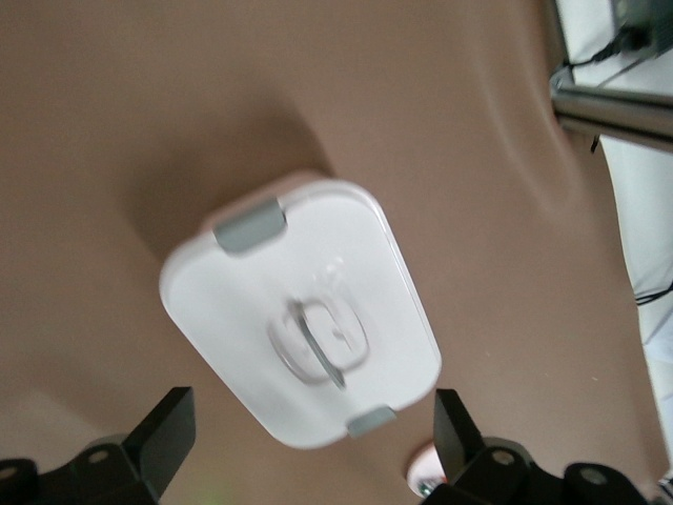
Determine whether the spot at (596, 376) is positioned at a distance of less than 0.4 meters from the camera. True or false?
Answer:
false
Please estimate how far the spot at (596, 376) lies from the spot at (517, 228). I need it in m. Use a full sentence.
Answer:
A straight line from the spot at (596, 376) to the spot at (517, 228) would be 0.448 meters long.
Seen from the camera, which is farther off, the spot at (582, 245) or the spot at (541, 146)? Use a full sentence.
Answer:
Looking at the spot at (582, 245) and the spot at (541, 146), the one further back is the spot at (582, 245).
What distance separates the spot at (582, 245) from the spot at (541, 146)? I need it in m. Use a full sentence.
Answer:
The direct distance between the spot at (582, 245) and the spot at (541, 146) works out to 0.206 meters.
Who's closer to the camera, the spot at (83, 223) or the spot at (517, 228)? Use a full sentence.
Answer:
Comparing the spot at (83, 223) and the spot at (517, 228), the smaller distance from the camera belongs to the spot at (83, 223).
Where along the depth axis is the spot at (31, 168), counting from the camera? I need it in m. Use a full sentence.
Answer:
The range from the camera to the spot at (31, 168) is 0.452 meters.
